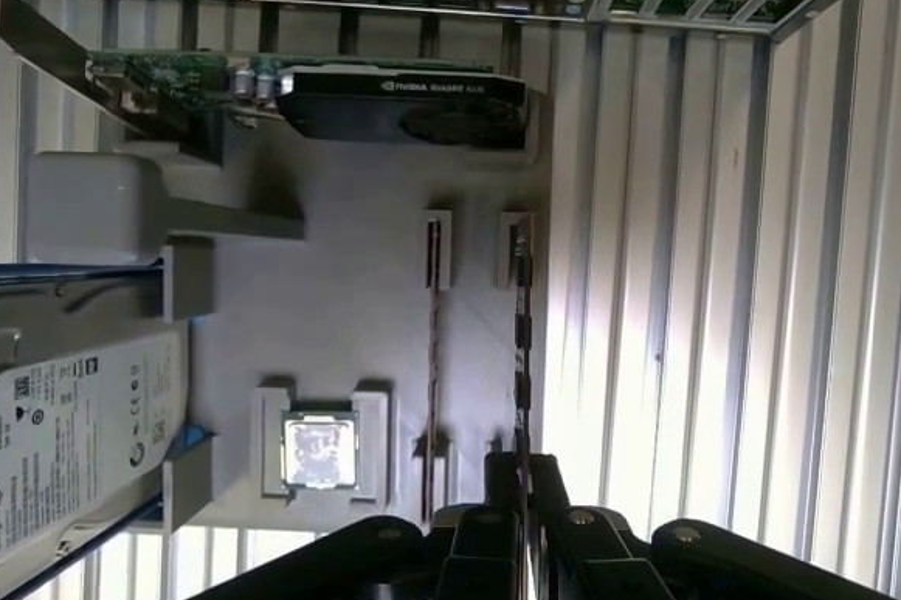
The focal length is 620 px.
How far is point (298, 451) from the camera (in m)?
0.29
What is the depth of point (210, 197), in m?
0.29
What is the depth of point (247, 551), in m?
0.31
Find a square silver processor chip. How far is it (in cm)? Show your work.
Position in the image: (317, 442)
Endpoints: (320, 414), (320, 489)
Span in pixels = 489 - 414 = 75 px
Actual span ~ 3.5 cm
Distance = focal length * actual span / span in pixels = 620 * 3.5 / 75 = 28.9 cm
